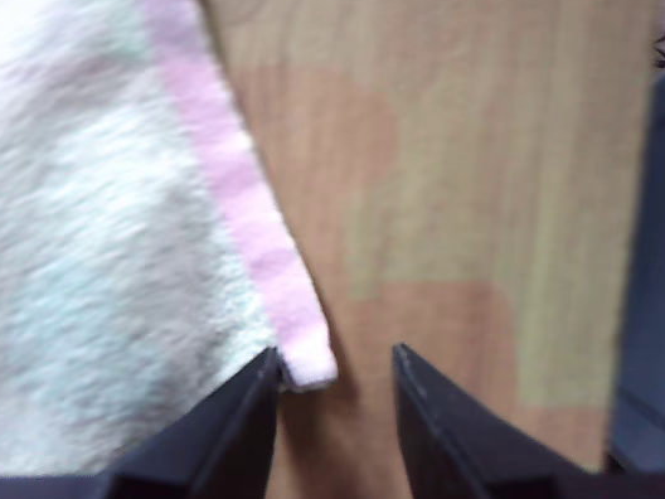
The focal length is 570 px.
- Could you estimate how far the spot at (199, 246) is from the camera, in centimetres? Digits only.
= 12.9
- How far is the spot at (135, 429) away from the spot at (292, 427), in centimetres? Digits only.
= 3.7
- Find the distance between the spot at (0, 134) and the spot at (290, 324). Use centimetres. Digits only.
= 7.5
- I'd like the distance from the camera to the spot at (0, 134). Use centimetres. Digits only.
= 12.0
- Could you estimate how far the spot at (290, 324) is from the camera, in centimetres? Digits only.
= 13.3
